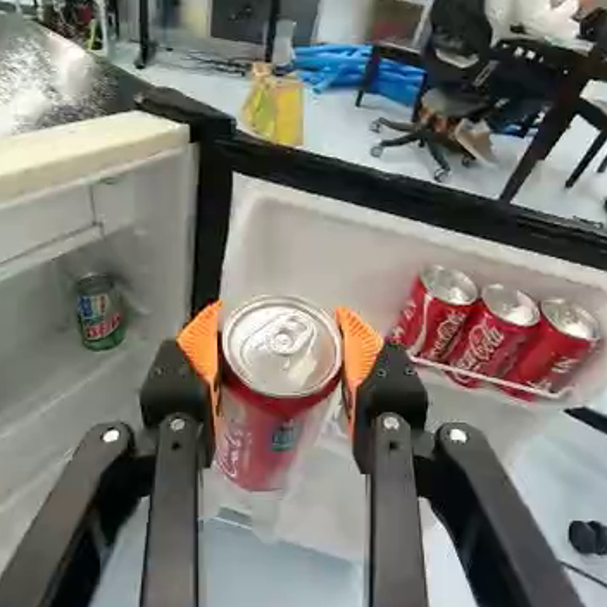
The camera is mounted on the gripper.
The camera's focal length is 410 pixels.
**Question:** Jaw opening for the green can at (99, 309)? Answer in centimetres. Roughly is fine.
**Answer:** approximately 7 centimetres

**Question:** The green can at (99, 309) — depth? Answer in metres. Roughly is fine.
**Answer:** approximately 0.58 metres

